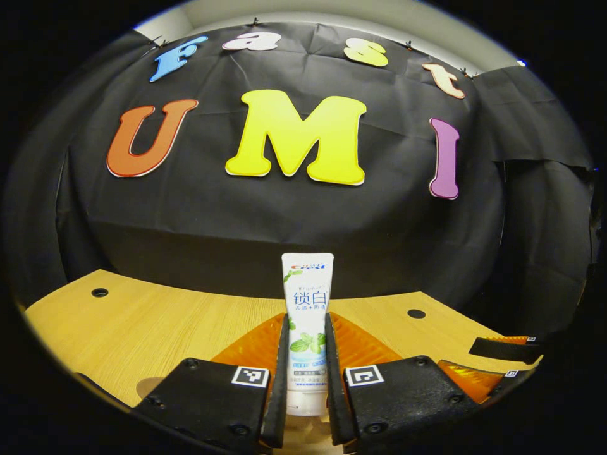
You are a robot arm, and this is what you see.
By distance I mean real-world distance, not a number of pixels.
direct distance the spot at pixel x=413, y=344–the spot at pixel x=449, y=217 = 0.451 m
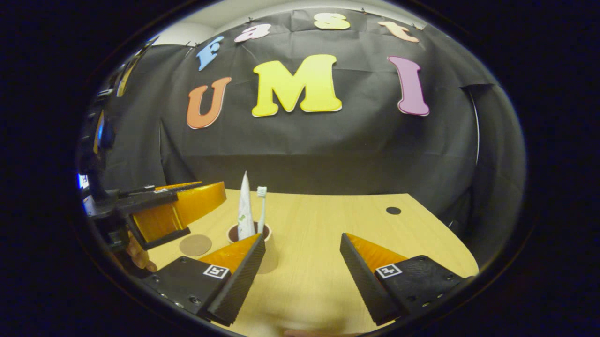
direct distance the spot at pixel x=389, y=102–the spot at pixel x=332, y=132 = 0.246 m
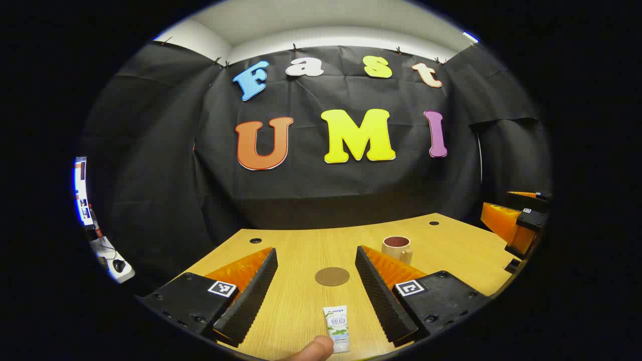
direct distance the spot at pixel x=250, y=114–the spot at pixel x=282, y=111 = 0.171 m
